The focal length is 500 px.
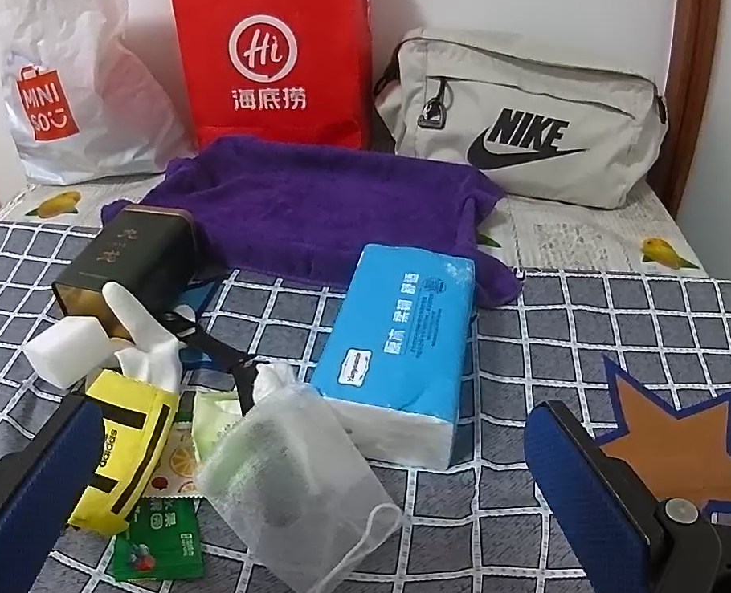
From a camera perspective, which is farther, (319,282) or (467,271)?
(319,282)

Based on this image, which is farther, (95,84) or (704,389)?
(95,84)

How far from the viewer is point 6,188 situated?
2.585 ft

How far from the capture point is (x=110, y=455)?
0.876ft

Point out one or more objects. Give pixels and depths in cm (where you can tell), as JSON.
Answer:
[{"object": "mesh drawstring bag", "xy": [289, 476]}, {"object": "tissue pack", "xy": [397, 348], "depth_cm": 30.0}]

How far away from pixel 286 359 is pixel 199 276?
13.5 cm

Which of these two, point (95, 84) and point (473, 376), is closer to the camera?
point (473, 376)

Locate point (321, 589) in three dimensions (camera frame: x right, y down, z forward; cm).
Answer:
(-2.0, 16.1, 23.6)

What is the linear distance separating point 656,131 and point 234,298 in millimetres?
582

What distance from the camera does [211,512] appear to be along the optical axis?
0.889ft

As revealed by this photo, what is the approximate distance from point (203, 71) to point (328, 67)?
163 millimetres

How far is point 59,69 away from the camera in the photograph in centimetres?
45.5

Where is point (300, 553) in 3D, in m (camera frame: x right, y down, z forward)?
(-0.032, 0.143, 0.247)

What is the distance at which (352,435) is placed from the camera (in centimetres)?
29.2

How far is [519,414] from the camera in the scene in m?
0.333

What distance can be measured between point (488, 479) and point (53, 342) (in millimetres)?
300

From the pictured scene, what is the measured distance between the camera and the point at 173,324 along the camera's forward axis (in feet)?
1.243

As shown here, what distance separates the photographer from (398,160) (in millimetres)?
562
